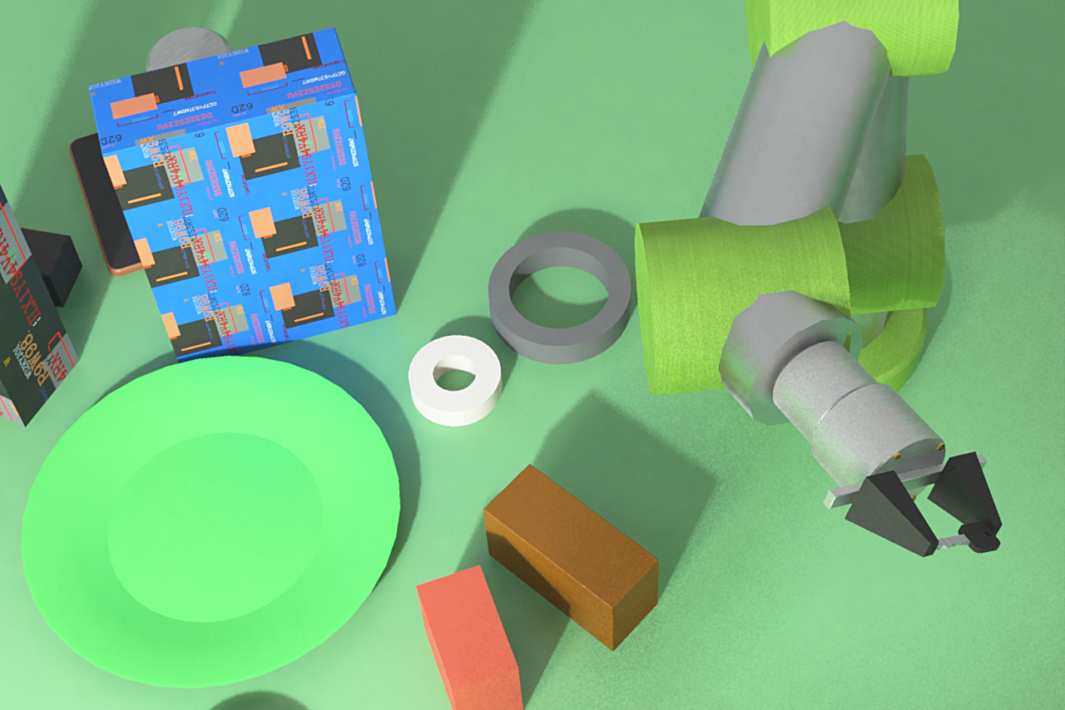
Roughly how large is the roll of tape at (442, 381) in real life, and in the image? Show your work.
Actual span ~ 6.7 cm
Edge pixels: (410, 384), (501, 376)
Span in pixels = sqrt((501 - 410)**2 + (384 - 376)**2) = 91 px
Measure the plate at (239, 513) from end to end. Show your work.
Actual span ~ 26.2 cm
Edge pixels: (24, 571), (396, 472)
Span in pixels = sqrt((396 - 24)**2 + (571 - 472)**2) = 385 px
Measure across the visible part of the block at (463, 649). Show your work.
Actual span ~ 4.6 cm
Edge pixels: (435, 659), (505, 635)
Span in pixels = sqrt((505 - 435)**2 + (659 - 635)**2) = 74 px
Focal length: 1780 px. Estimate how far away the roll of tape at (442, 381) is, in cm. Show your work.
Depth = focal length * actual span / span in pixels = 1780 * 6.7 / 91 = 131.1 cm
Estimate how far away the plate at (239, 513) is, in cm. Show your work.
Depth = focal length * actual span / span in pixels = 1780 * 26.2 / 385 = 121.1 cm
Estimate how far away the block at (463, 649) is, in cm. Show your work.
Depth = focal length * actual span / span in pixels = 1780 * 4.6 / 74 = 110.6 cm
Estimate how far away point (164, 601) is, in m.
1.222
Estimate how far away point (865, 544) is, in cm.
122.8
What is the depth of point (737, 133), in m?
1.099
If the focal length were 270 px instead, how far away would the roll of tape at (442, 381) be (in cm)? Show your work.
Depth = focal length * actual span / span in pixels = 270 * 6.7 / 91 = 19.9 cm
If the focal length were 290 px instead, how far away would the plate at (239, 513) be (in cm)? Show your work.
Depth = focal length * actual span / span in pixels = 290 * 26.2 / 385 = 19.7 cm
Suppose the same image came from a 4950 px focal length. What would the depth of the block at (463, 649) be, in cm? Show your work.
Depth = focal length * actual span / span in pixels = 4950 * 4.6 / 74 = 307.7 cm
